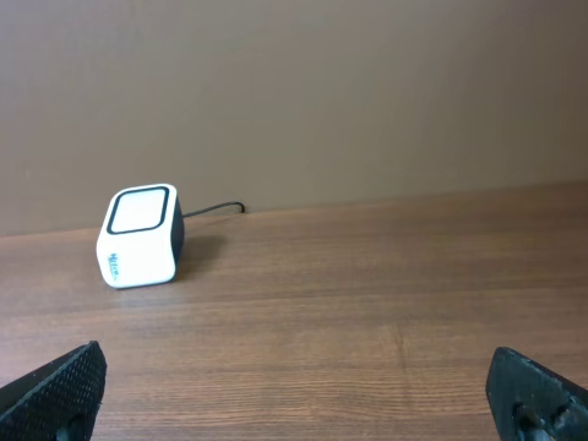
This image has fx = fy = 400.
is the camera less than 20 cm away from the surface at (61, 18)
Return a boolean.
False
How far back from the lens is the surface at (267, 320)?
Roughly 40.3 cm
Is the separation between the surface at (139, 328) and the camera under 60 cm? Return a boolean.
True
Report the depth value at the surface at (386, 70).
Roughly 55.0 cm
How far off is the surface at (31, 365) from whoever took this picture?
Roughly 38.2 cm
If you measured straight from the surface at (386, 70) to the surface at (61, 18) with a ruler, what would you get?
Roughly 44.5 cm
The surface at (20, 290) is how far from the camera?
Roughly 51.2 cm
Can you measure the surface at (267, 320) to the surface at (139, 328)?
Roughly 13.6 cm
